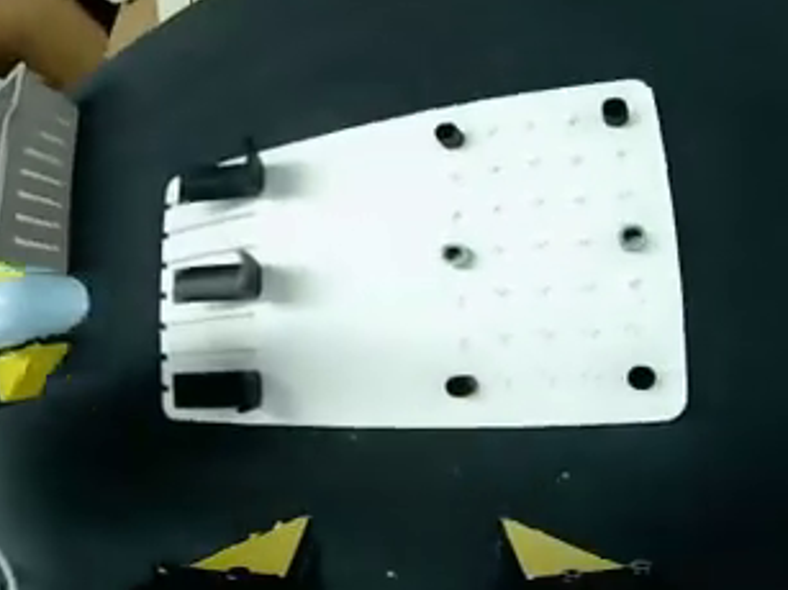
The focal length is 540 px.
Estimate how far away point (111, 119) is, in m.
0.39
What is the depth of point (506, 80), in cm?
25.7
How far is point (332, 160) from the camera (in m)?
0.28
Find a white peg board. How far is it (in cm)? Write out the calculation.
Location: (358, 332)
Edge pixels: (412, 116), (426, 426)
Size in the image = √((426 − 412)² + (426 − 116)²) = 310 px
True size ≈ 15.6 cm
Depth = focal length × true size ÷ size in the image = 540 × 15.6 ÷ 310 = 27.2 cm
